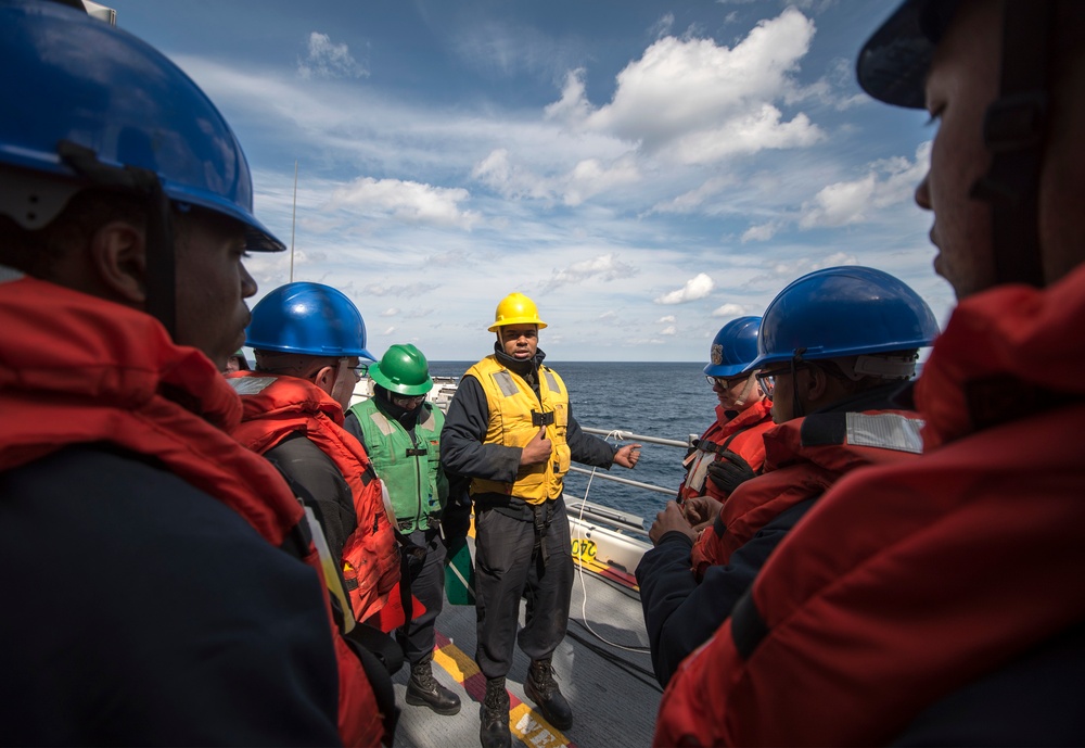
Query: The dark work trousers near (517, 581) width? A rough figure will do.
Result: 0.3 metres
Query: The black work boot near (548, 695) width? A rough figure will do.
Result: 0.1 metres
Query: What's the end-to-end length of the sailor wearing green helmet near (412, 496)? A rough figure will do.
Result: 1.5 metres
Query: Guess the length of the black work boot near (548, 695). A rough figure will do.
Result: 0.3 metres
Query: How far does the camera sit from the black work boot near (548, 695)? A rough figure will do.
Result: 2.1 metres
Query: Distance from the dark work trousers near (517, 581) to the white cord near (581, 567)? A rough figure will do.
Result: 1.0 metres
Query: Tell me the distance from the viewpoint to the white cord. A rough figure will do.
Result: 3.0 metres
